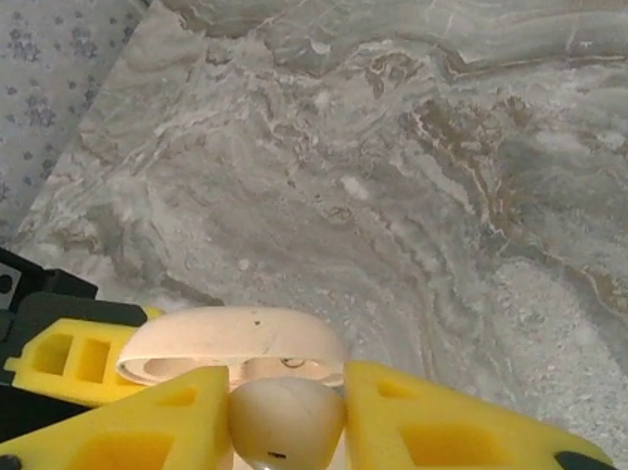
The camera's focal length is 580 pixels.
How far away from the fingertips is the cream earbud @ column 287, row 421? A rough figure will do. Spell it out.
Ten millimetres.

